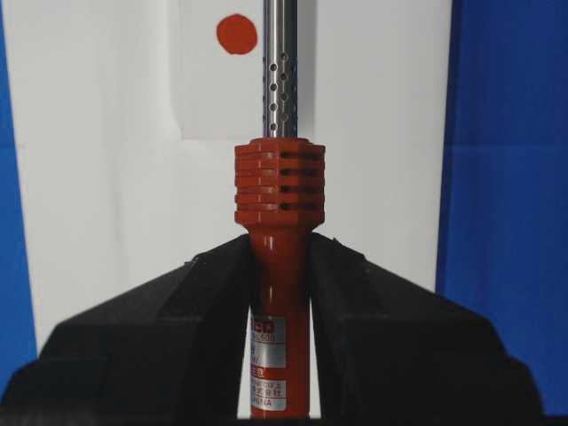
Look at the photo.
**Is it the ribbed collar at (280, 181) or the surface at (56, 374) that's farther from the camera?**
The ribbed collar at (280, 181) is the farther one.

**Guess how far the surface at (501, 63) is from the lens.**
Approximately 306 millimeters.

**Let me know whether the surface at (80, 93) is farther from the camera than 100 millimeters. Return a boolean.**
True

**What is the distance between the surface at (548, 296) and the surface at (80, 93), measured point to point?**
Around 287 millimeters.

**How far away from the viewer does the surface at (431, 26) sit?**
Close to 298 millimeters.

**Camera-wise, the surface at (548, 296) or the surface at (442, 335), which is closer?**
The nearer one is the surface at (442, 335).

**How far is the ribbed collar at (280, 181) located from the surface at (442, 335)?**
Looks like 74 millimeters.

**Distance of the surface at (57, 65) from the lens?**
Approximately 286 millimeters.

